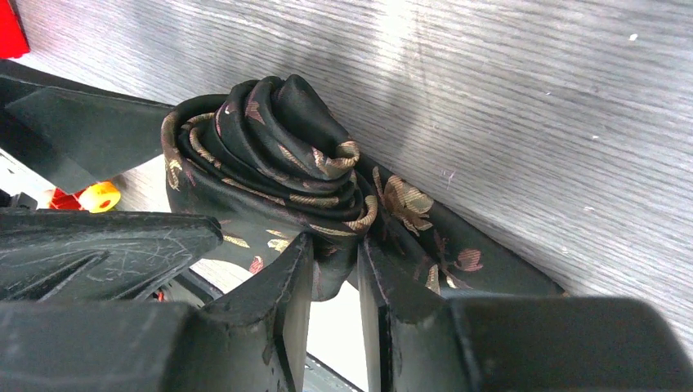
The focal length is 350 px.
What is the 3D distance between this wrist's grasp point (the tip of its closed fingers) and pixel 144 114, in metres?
0.105

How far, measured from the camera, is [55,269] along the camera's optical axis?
0.345 ft

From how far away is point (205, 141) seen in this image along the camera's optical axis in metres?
0.129

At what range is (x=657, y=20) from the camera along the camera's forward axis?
8.1cm

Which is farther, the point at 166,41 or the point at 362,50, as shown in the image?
the point at 166,41

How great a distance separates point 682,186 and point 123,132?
8.07 inches

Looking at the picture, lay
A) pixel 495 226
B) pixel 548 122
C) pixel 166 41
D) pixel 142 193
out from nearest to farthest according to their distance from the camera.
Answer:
pixel 548 122 → pixel 495 226 → pixel 166 41 → pixel 142 193

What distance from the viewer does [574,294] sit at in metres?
0.126

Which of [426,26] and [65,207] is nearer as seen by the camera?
[426,26]

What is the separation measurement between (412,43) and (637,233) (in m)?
0.090

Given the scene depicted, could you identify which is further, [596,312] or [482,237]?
[482,237]

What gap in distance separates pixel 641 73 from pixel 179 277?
346 mm

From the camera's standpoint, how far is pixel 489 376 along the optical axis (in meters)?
0.031

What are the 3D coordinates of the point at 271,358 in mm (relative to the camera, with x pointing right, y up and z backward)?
(-13, -30, -67)

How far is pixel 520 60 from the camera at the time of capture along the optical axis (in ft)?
0.324

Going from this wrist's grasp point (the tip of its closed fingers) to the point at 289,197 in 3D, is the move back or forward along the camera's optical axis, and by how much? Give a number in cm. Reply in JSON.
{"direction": "back", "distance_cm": 2.6}

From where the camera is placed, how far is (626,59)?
87 mm

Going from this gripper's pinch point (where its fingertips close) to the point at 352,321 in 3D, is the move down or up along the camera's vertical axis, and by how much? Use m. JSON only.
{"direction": "down", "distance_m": 0.056}

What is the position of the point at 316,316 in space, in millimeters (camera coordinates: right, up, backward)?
(-17, -78, -237)

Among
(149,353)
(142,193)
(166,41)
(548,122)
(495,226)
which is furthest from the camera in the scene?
(142,193)

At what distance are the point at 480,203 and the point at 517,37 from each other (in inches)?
2.20

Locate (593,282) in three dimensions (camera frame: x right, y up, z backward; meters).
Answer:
(0.086, -0.028, -0.120)

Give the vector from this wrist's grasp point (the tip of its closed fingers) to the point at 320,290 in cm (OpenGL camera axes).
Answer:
(-0.6, -2.0, -0.2)

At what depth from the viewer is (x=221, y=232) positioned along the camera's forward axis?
0.130m

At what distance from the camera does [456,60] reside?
0.355 feet

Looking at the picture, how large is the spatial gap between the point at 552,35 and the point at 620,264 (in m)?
0.075

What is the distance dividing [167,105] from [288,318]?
12.6 centimetres
